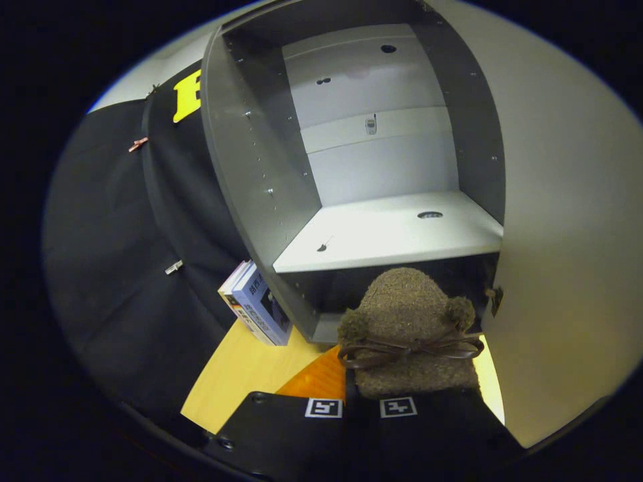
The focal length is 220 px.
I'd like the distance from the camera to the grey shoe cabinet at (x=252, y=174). It's roughly 303 millimetres from the lens.
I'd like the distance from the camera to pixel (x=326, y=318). It's roughly 448 millimetres from the lens.
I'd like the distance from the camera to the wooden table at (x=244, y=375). It's roughly 463 millimetres from the lens.
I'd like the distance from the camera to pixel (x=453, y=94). It's roughly 257 millimetres from the lens.
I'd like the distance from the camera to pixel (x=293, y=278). It's roughly 381 millimetres from the lens.
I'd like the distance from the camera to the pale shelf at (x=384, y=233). It's roughly 321 millimetres from the lens.
